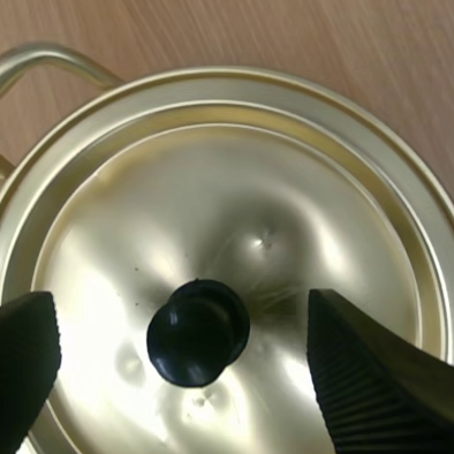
In camera-relative terms, what left/right, up/down and forward/back movement carries the lid at 249,180 to the position of the black knob at 197,332?
Answer:
left 1.5 centimetres; down 4.1 centimetres; back 3.7 centimetres
Is the black knob thinner than 5 centimetres in width? Write 1 for yes and 0 for no.
Answer:
1
